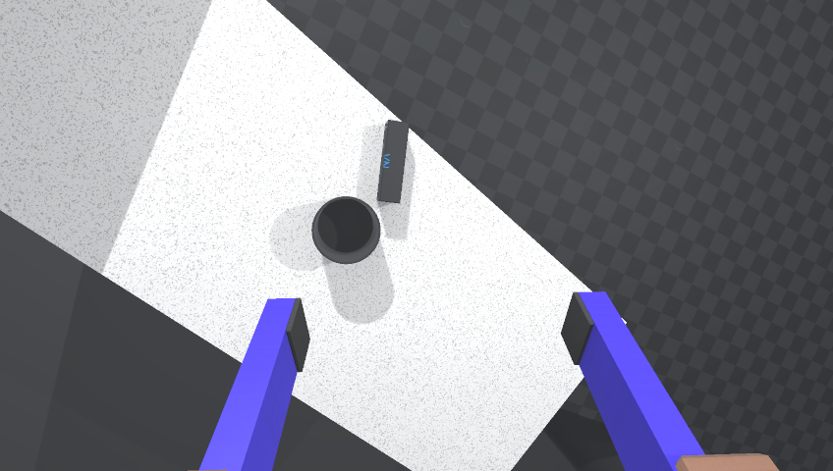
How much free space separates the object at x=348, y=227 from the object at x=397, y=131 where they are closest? Around 9 millimeters.
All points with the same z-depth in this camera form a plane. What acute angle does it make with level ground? Around 13°.
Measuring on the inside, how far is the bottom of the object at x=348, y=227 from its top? Around 40 millimeters.
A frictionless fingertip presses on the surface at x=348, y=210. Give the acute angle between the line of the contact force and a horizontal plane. Around 90°.
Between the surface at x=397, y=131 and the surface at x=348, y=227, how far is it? Around 95 millimeters.
